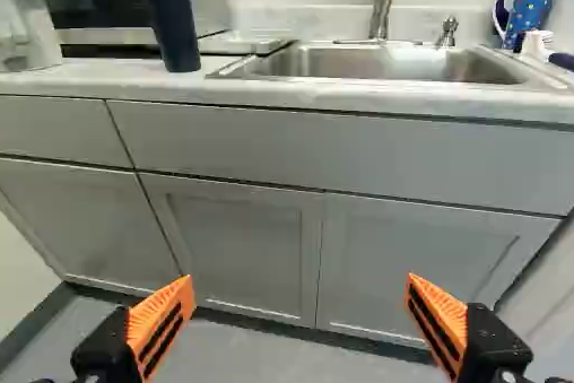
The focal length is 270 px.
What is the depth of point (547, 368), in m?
0.615
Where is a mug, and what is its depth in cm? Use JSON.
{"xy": [531, 9], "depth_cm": 63.3}
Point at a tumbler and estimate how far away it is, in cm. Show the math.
Location: (171, 20)
Opposite edges: (151, 9), (190, 2)
Size in pixels = √((190 - 151)² + (9 - 2)²) = 40 px
Actual size ≈ 7.0 cm
Depth = focal length · actual size / size in pixels = 270 · 7.0 / 40 = 47.2 cm
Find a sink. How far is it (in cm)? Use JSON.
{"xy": [390, 63], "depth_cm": 78.4}
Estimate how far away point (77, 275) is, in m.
1.043
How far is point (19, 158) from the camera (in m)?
0.696
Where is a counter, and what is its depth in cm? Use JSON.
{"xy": [84, 80], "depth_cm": 51.7}
